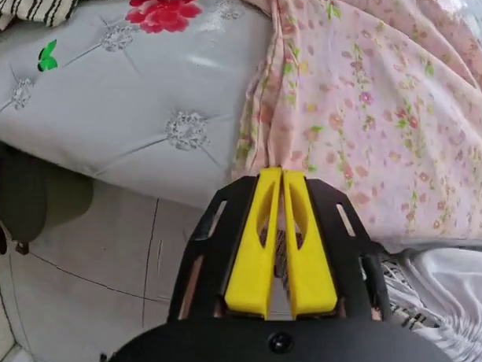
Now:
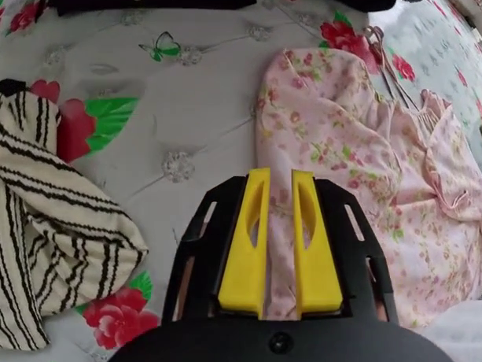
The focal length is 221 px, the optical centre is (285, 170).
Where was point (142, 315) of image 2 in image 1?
[186, 6]
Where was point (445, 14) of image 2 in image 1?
out of view
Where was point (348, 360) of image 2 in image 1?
on the gripper
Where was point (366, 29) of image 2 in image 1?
out of view
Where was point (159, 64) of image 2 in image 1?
out of view
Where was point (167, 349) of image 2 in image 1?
on the gripper
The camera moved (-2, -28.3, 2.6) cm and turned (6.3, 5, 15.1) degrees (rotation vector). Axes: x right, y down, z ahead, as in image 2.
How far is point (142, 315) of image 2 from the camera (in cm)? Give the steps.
In image 1: (186, 6)
Lens distortion: too large to triangulate
Depth ≈ 17.6 cm
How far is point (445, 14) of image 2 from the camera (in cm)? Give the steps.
In image 1: out of view, so can't triangulate
Depth ≈ 104.3 cm
